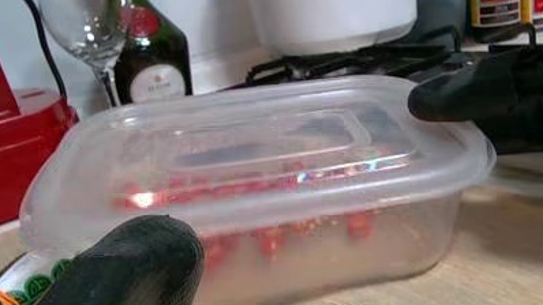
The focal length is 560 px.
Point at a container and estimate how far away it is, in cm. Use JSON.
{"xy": [311, 185], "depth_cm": 21.6}
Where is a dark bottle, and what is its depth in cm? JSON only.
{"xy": [150, 71], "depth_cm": 53.5}
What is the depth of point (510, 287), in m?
0.224
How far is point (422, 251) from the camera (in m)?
0.235
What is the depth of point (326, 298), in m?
0.235
